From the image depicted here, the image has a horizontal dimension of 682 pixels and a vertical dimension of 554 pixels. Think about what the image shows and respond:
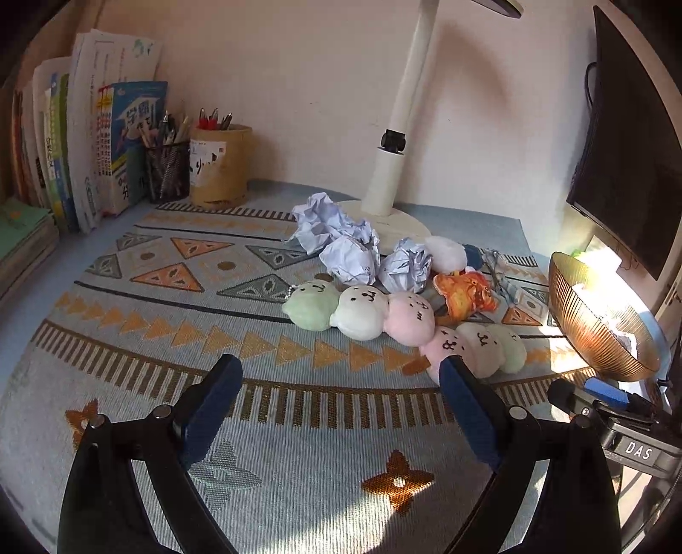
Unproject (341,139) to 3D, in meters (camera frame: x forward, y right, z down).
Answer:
(0.381, 0.005, -0.235)

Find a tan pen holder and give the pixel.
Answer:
(219, 166)

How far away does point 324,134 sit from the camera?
37.5 centimetres

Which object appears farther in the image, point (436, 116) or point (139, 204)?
point (436, 116)

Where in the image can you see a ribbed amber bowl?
[597,336]

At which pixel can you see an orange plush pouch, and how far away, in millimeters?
(466, 293), 241 millimeters

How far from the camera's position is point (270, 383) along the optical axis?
0.514 ft

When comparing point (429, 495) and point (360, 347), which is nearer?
point (429, 495)

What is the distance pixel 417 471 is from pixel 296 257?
230 millimetres

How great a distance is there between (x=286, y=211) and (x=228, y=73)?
0.269m

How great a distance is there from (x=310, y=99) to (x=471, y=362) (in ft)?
1.353

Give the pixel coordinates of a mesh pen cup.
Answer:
(169, 170)

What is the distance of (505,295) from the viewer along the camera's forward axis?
291 millimetres

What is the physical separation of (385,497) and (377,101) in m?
0.472

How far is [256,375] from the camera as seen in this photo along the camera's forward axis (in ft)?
0.521

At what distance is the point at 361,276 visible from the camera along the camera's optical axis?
0.784ft

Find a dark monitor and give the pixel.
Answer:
[627, 149]

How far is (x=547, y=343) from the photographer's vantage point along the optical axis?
0.784 feet

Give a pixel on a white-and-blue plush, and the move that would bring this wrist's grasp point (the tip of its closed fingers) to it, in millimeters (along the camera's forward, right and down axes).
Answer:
(448, 253), offset (161, 131, -72)

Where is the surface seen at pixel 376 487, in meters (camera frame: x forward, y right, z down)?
(0.112, 0.021, 0.113)

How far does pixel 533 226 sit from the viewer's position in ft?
1.536

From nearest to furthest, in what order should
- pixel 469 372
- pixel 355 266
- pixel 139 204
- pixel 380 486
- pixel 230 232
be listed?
pixel 469 372 < pixel 380 486 < pixel 355 266 < pixel 230 232 < pixel 139 204

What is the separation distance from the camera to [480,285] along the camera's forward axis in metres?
0.255
